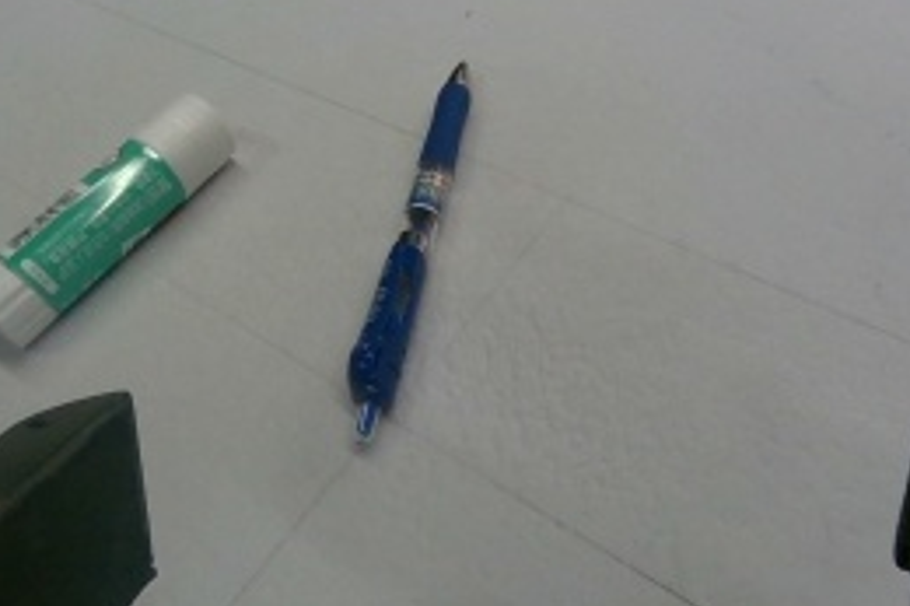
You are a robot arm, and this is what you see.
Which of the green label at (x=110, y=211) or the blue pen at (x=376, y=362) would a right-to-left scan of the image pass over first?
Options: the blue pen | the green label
the blue pen
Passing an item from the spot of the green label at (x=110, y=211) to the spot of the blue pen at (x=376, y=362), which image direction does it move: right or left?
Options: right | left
right
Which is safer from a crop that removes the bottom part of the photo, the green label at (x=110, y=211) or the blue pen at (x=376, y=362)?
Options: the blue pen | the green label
the green label
